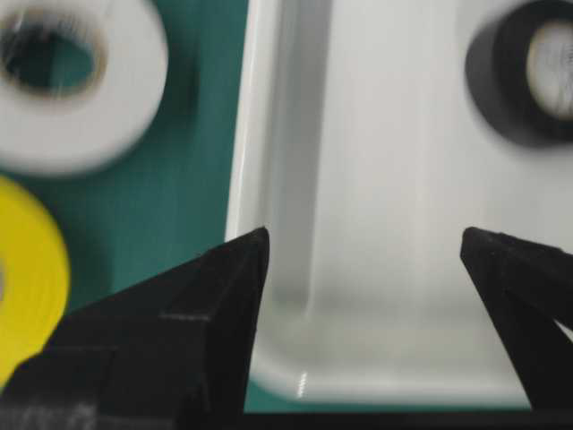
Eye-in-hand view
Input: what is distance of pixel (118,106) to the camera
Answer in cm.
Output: 19.4 cm
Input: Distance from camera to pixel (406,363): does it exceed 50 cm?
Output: no
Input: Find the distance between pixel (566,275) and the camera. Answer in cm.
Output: 10.9 cm
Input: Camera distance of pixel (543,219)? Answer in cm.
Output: 26.4 cm
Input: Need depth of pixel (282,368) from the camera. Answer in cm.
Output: 18.5 cm
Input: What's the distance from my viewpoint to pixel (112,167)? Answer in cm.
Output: 21.3 cm
